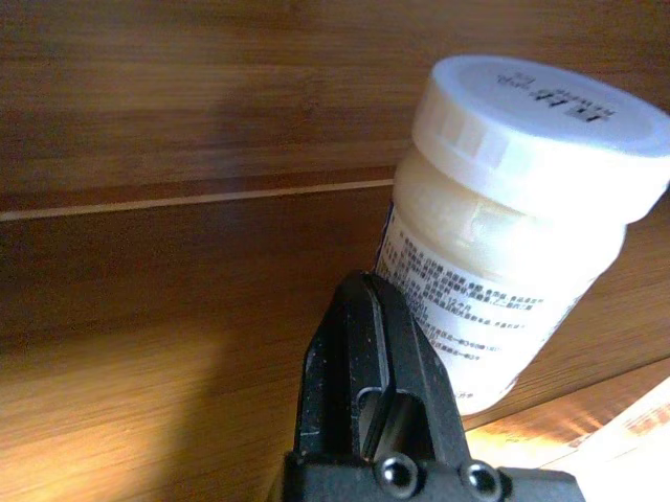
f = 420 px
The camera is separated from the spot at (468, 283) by 89 millimeters.
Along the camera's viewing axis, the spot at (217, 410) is 128 millimeters out.
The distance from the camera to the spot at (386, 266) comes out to 101 millimeters.
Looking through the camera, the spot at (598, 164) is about 69 millimeters away.
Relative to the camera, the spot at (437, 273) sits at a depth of 92 millimeters.
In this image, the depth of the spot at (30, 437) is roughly 116 millimeters.
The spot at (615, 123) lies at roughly 79 millimeters from the camera.
